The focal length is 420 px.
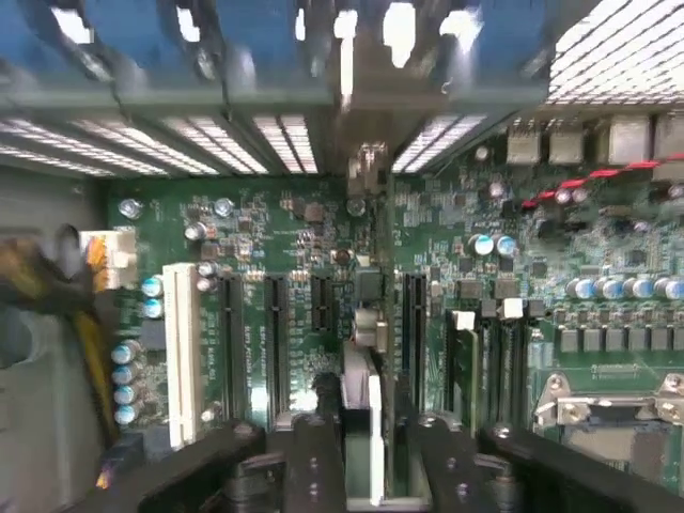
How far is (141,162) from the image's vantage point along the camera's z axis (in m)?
0.148

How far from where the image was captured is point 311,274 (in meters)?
0.187

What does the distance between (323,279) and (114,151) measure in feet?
0.306

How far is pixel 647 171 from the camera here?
0.161 m

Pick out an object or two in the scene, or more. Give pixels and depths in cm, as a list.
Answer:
- motherboard (278, 246): 18.8 cm

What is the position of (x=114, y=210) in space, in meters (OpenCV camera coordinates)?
(-0.100, -0.023, 0.185)

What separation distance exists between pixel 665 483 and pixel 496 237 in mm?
142

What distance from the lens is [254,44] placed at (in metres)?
0.070

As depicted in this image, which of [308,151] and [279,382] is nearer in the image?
[308,151]

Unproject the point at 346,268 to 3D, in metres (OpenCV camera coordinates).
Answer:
(0.003, 0.003, 0.189)

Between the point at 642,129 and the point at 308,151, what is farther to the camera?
the point at 642,129

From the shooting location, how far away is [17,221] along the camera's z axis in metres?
0.141

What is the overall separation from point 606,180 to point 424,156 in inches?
3.85

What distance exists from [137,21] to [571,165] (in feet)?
0.562

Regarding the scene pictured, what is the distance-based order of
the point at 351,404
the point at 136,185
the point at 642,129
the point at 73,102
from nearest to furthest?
the point at 73,102, the point at 351,404, the point at 642,129, the point at 136,185

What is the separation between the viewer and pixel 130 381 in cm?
18.7

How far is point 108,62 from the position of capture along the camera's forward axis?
0.076m

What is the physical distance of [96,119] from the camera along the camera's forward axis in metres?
0.090
